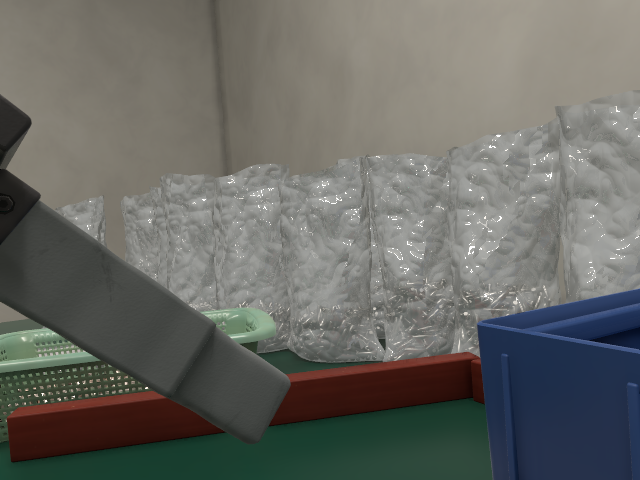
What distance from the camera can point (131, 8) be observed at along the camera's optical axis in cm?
221.4

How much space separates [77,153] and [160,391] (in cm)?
219.3

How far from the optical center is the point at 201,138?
2.345 metres

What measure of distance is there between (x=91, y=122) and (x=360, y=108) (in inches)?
49.04

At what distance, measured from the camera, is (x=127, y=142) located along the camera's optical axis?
2.201m

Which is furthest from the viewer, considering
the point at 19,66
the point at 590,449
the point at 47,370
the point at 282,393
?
the point at 19,66

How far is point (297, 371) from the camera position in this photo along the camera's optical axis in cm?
66.0

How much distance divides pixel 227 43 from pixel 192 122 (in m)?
0.362

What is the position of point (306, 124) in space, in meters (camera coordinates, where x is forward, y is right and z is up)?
(1.697, -0.042, 0.363)

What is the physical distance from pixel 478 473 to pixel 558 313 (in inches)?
5.81

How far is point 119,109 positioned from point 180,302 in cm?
224.1

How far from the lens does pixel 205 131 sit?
2.354 metres

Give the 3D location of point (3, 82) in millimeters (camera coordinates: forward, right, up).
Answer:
(1998, -1171, 583)

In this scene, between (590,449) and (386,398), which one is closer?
(590,449)

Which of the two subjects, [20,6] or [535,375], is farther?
[20,6]

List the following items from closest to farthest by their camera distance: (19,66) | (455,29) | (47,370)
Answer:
(47,370)
(455,29)
(19,66)

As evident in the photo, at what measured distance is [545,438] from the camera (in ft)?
0.745

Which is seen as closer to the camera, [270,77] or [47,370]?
[47,370]

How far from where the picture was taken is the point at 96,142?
84.49 inches

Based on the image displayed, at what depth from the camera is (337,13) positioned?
4.865ft

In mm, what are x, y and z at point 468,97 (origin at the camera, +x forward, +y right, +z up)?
(1076, 296, 284)

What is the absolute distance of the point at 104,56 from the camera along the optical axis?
2163 mm

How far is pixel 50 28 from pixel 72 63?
14.5cm
